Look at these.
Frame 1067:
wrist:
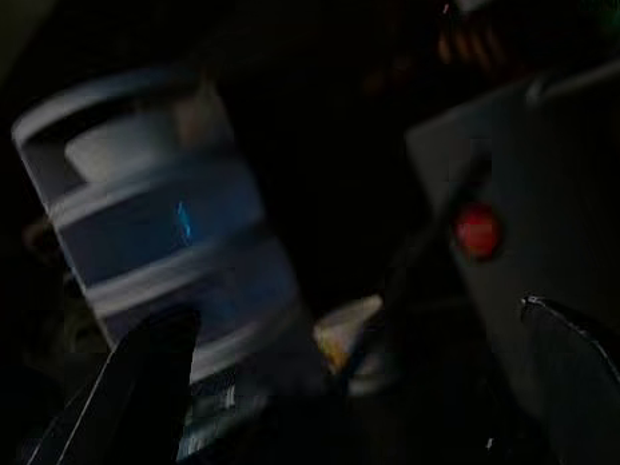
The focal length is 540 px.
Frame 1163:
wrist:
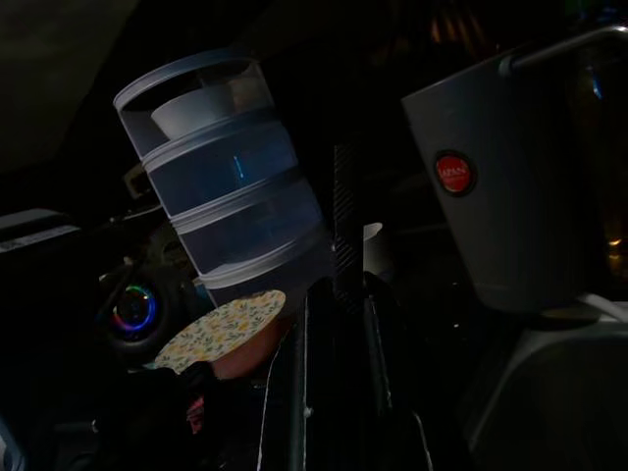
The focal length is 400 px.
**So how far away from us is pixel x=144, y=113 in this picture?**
59.2 centimeters.

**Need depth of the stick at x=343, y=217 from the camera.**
9.5 centimeters.

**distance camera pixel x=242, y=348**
46.1 centimeters.

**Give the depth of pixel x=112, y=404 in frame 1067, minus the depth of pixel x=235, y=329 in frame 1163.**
-42.7 centimeters.

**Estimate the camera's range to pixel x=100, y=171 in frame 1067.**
57.6 centimeters.

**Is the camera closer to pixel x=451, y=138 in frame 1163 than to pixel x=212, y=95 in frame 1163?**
Yes.

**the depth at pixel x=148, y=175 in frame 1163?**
61.0 centimeters.

